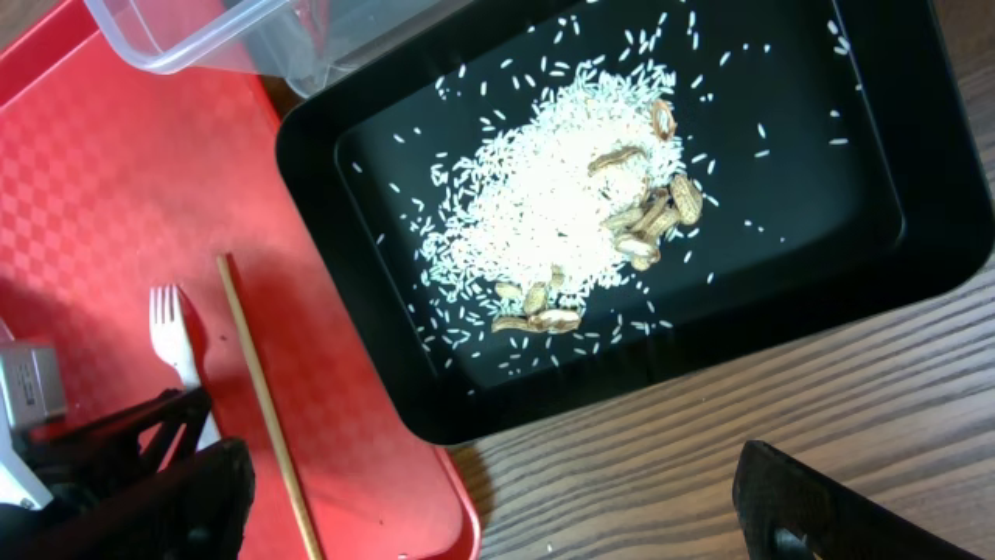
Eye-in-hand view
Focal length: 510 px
<question>From the tips of the fingers, how far forward along the approach axis is the red serving tray near (143, 192)? Tell me briefly.</question>
<answer>Approximately 23.5 centimetres.</answer>
<question>Left of the end effector or right of it, where's the black tray near (868, 207)? Tell me briefly.</question>
<answer>My answer: right.</answer>
<question>how far left or right do the fingers have to go to be in line with the red serving tray near (143, 192)
Tell me briefly.</question>
<answer>Approximately 22.1 centimetres to the left.</answer>
